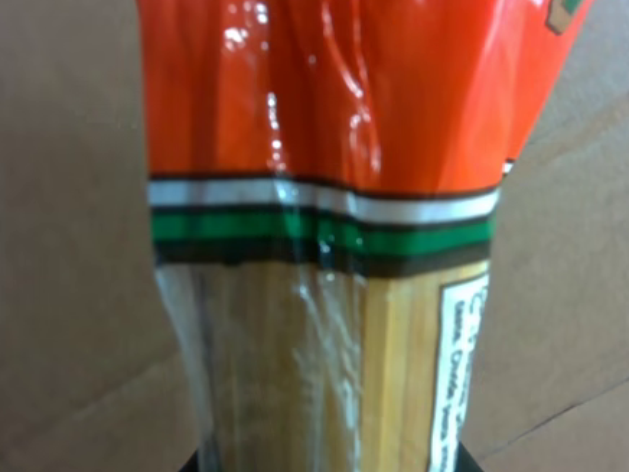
Measured from the camera, pixel (612,321) is 21.7 cm away.
The distance of pixel (612,321) from pixel (628,352) is about 2.2 cm.
The distance of pixel (471,417) from pixel (18,440) is about 21.9 cm.
Pixel (54,332) is at a depth of 21.1 cm.
The range from the camera to pixel (628,352) is 22.4 cm.
The depth of pixel (36,364) is 21.5 cm.
The distance between the camera and pixel (471,417) comes out to 23.3 cm.
